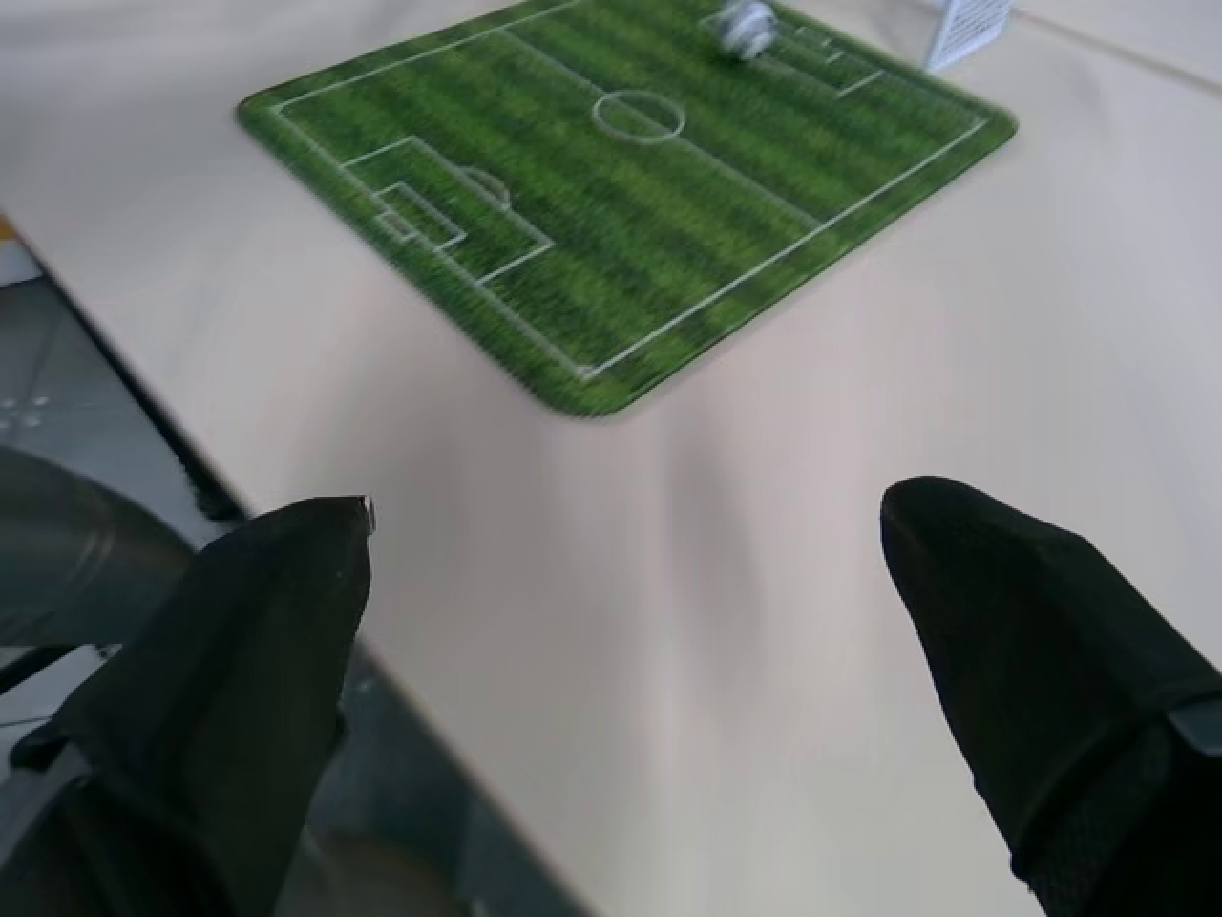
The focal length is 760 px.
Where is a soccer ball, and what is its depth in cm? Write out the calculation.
Pixel: (749, 29)
Endpoints: (715, 30), (776, 30)
Apparent size = 776 - 715 = 61 px
Actual size ~ 2.6 cm
Depth = focal length * actual size / apparent size = 760 * 2.6 / 61 = 32.4 cm
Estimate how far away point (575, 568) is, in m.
0.18
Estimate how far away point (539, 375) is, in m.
0.21
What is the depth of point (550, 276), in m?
0.23
